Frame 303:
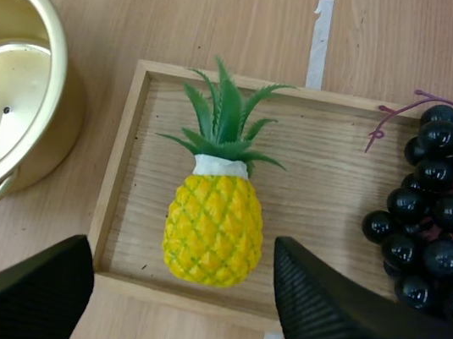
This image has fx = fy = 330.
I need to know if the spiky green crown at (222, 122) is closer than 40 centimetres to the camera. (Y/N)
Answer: Y
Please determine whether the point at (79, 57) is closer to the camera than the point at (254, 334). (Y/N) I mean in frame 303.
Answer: N
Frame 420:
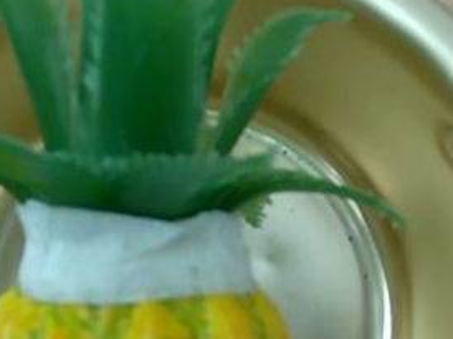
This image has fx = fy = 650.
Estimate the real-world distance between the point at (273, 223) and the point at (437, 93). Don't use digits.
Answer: Seven centimetres
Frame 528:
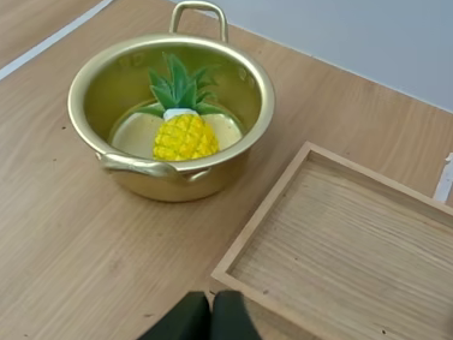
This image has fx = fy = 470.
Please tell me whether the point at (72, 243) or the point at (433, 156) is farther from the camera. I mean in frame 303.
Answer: The point at (433, 156)
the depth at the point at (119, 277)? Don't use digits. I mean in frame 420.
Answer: Eight centimetres
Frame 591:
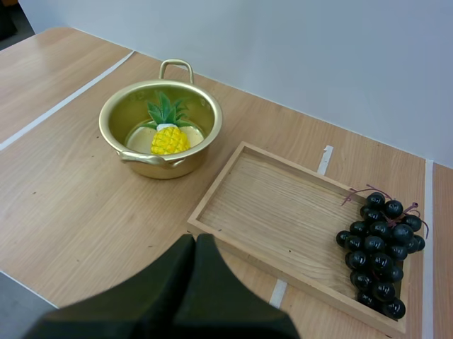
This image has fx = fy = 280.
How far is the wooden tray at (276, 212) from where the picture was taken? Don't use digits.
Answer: Thirty-seven centimetres
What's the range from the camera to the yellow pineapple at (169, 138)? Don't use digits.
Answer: Thirty-eight centimetres
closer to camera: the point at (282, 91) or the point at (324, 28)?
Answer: The point at (324, 28)
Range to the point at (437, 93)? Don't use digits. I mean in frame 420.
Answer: Fourteen centimetres
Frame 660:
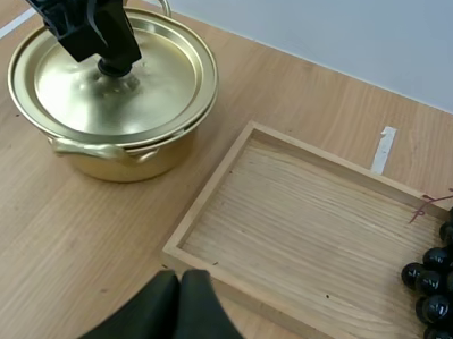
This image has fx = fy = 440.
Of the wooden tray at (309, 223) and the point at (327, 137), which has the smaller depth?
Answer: The wooden tray at (309, 223)
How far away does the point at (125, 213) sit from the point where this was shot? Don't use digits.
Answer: Thirty-eight centimetres
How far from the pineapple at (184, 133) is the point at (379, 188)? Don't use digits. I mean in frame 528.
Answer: Seventeen centimetres
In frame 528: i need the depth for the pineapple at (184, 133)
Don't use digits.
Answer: Thirty-eight centimetres
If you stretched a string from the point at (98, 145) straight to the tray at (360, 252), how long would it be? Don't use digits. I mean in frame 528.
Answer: Twenty-two centimetres
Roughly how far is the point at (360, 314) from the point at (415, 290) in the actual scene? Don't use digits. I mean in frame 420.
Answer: Two centimetres
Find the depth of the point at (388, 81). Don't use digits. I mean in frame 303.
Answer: Twenty-five centimetres
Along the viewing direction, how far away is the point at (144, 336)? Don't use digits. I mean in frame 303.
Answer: Twenty-three centimetres
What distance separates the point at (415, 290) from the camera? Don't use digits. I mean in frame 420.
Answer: Seventeen centimetres
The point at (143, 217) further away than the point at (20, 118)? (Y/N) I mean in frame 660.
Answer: N
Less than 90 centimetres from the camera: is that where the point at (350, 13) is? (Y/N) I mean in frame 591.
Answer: Y
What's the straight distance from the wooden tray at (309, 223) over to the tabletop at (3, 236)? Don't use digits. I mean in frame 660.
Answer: Twenty-five centimetres
